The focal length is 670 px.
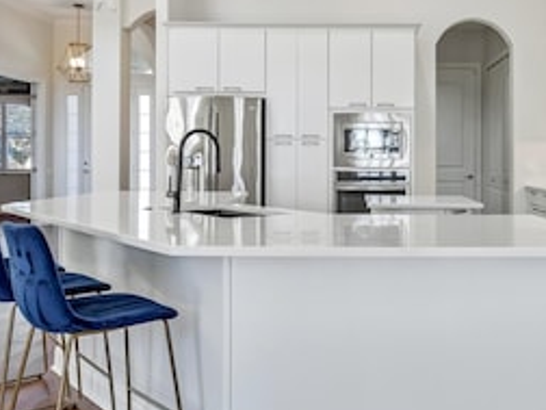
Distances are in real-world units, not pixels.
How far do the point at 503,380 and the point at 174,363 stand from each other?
1.20m

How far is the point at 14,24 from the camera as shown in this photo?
33.6 feet

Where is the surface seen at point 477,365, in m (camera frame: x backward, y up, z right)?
(-2.32, -0.56, 0.73)

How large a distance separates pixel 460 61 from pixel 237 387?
6.45m

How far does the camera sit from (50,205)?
12.5ft

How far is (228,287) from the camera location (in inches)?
97.2

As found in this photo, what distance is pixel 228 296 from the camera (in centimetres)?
247

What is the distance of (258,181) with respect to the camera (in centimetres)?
562

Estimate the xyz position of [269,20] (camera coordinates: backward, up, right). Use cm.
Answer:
(-605, 167, -1)

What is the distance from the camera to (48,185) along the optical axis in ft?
39.0

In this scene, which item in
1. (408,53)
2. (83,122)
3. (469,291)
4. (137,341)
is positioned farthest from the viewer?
(83,122)

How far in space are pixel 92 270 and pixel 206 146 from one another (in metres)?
2.10

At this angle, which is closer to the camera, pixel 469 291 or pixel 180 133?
pixel 469 291

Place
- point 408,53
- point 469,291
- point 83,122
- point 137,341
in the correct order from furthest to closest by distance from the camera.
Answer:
point 83,122, point 408,53, point 137,341, point 469,291

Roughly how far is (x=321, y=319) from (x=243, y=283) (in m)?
0.30

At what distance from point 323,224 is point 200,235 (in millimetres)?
521

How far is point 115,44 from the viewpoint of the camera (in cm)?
824

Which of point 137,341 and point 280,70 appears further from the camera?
point 280,70

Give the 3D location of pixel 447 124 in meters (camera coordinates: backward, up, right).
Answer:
(-8.12, 1.01, 2.19)

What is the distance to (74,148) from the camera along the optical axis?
38.6 feet

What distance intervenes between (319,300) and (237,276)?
0.30 meters

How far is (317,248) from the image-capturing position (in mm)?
2191

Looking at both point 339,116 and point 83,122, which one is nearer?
point 339,116
